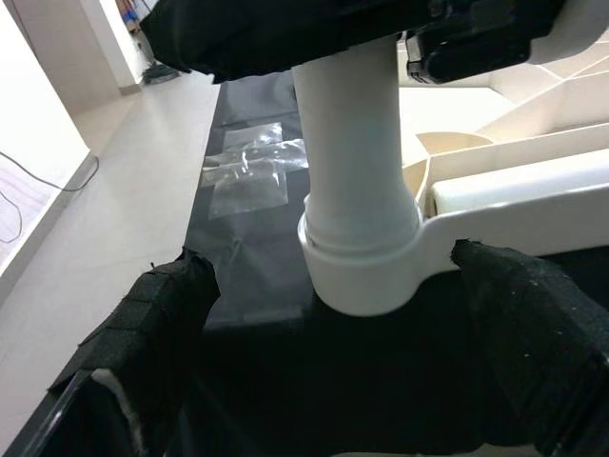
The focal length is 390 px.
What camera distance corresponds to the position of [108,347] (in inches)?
2.50

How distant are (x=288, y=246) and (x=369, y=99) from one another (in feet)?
0.390

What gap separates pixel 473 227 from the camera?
0.183 metres

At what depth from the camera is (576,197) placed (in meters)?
0.175

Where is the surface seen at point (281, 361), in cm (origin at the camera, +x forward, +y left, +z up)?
(20.0, 1.4, -6.5)

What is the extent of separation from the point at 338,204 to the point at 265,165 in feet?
0.581

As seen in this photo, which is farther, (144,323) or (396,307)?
(396,307)

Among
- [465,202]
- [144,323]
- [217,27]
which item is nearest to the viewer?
[144,323]

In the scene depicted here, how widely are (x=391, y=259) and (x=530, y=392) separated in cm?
10.2

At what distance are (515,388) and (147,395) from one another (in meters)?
0.069

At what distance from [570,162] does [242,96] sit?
0.377 metres

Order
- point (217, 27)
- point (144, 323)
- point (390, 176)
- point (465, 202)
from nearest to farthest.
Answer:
point (144, 323) < point (217, 27) < point (390, 176) < point (465, 202)

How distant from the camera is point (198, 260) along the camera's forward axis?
101mm

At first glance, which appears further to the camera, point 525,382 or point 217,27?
point 217,27

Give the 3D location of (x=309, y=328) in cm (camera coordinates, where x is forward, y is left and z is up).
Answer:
(19.5, 0.0, -4.7)

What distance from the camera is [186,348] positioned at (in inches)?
3.30

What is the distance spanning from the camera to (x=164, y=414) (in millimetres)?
73

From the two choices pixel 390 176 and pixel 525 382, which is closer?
pixel 525 382

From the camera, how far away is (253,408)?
214 millimetres

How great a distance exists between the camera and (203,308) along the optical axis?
0.096m

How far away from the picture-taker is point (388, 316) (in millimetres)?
193

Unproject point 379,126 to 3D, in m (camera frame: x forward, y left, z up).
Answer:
(0.146, -0.026, 0.041)

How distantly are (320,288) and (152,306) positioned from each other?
13.1cm
